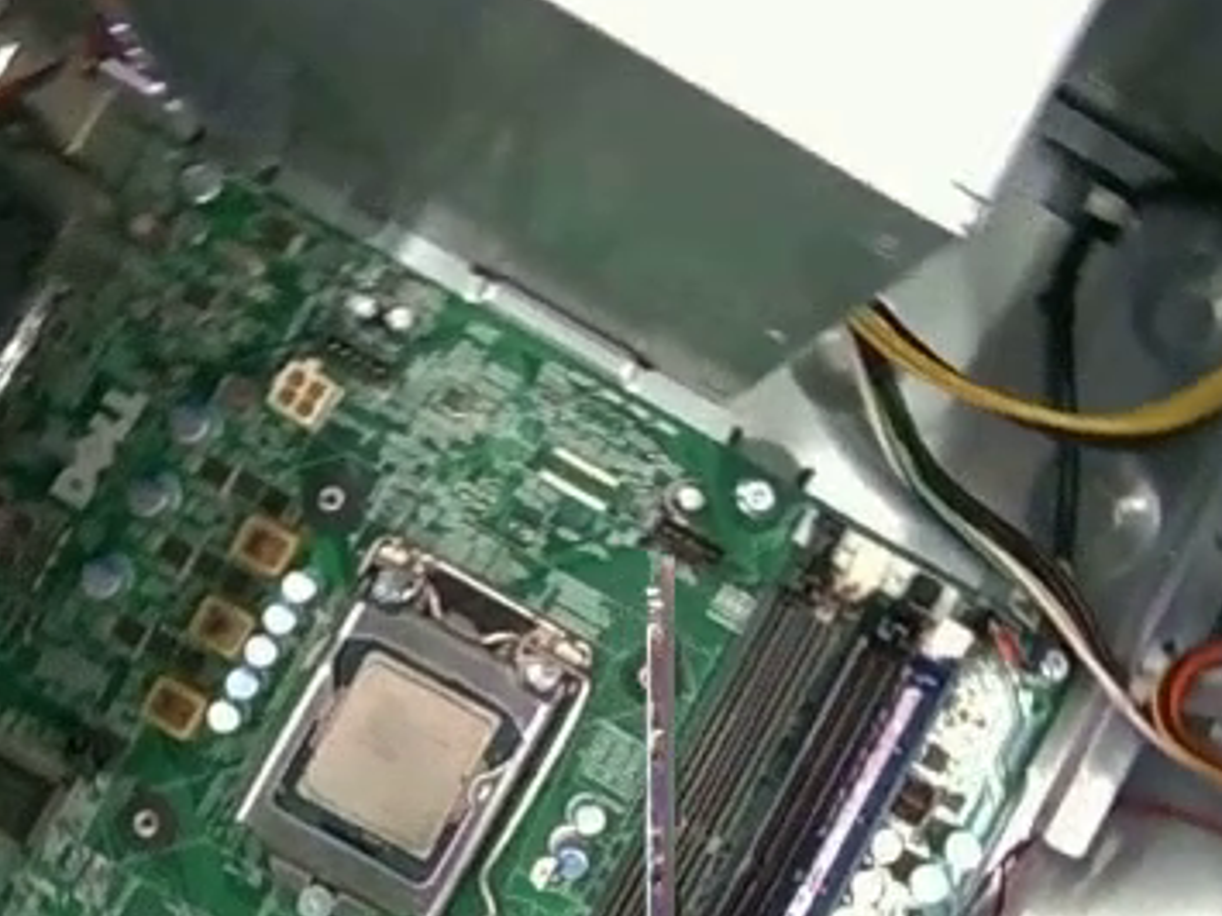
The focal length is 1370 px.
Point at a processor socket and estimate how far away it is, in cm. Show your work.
Position in the image: (442, 693)
Opposite edges: (343, 893), (496, 592)
Span in pixels = √((496 − 343)² + (893 − 592)²) = 338 px
True span ≈ 6.7 cm
Depth = focal length × true span ÷ span in pixels = 1370 × 6.7 ÷ 338 = 27.2 cm
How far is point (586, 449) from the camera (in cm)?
28.4
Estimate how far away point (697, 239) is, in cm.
19.5
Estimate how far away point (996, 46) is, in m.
0.146
